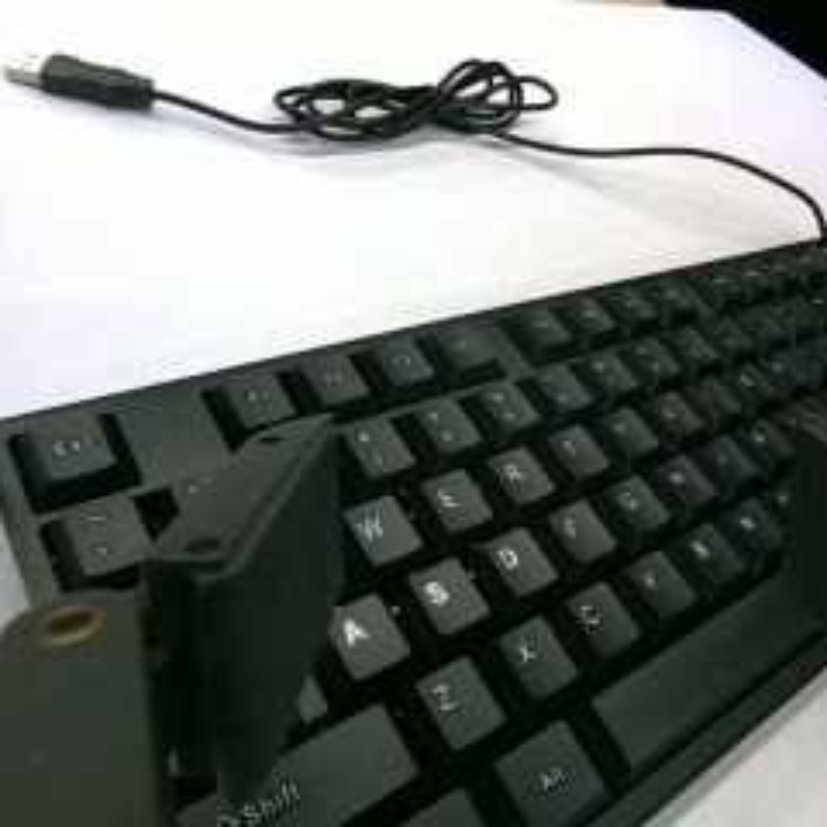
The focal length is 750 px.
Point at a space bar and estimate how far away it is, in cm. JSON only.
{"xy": [659, 704], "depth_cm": 15.2}
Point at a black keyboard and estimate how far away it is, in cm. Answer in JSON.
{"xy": [573, 635], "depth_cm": 15.8}
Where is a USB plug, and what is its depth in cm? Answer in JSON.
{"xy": [63, 77], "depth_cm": 25.4}
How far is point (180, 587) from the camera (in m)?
0.067
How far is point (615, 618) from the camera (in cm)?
16.1
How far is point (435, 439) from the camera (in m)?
0.176
